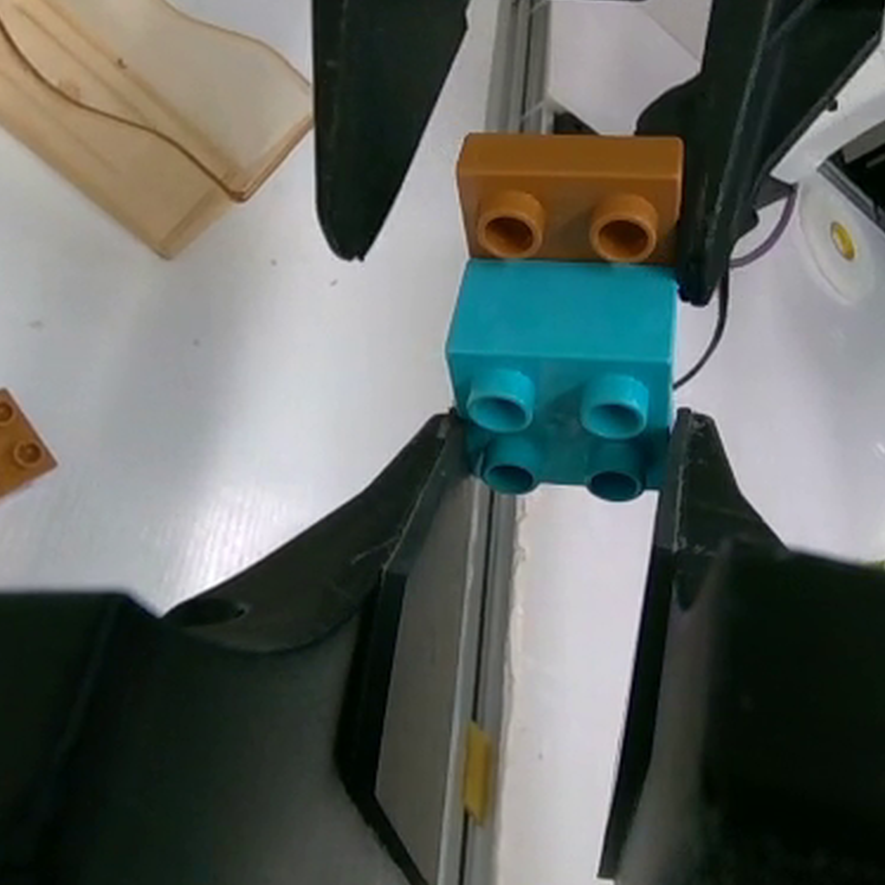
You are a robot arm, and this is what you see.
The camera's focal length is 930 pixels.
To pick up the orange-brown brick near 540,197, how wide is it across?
about 0.7in
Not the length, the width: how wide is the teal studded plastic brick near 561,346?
about 1.2in
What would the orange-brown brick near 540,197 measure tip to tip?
about 1.3in
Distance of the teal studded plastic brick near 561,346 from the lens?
about 5.1in
